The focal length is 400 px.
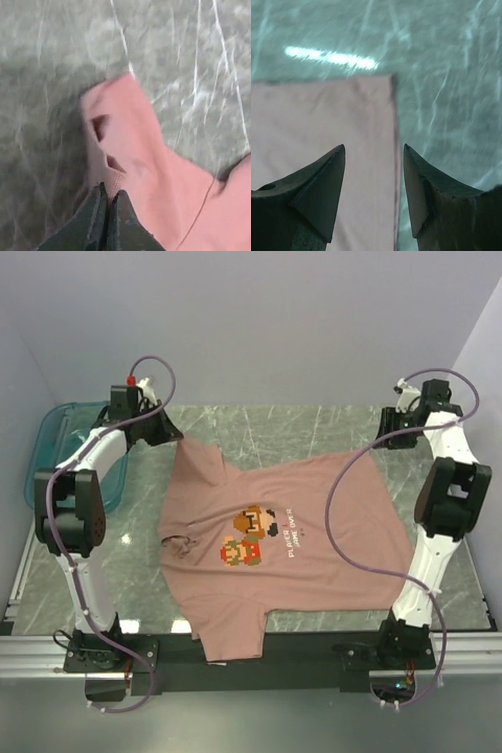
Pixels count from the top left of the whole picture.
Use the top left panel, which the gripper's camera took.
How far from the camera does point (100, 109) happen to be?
265 millimetres

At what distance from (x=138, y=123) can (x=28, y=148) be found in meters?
0.079

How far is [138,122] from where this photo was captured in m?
0.280

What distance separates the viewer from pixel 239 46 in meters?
0.349

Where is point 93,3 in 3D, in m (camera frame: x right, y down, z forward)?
(-0.021, -0.081, 0.271)

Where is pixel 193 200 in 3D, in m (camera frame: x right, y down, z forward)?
(0.054, 0.060, 0.315)

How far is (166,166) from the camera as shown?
29.4cm

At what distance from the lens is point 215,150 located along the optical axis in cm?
33.5

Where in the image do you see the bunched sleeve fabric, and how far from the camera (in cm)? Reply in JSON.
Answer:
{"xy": [119, 132], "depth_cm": 26.9}

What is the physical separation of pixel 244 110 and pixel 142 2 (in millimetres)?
135

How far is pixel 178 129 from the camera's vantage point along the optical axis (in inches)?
12.29

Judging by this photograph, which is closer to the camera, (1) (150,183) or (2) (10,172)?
(2) (10,172)

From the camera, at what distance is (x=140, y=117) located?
28.3 centimetres

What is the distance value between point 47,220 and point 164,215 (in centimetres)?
8.8

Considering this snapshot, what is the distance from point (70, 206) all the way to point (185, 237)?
0.333 feet

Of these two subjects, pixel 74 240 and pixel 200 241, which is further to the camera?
pixel 200 241

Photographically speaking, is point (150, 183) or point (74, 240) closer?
point (74, 240)

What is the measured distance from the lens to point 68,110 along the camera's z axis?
26.1 centimetres
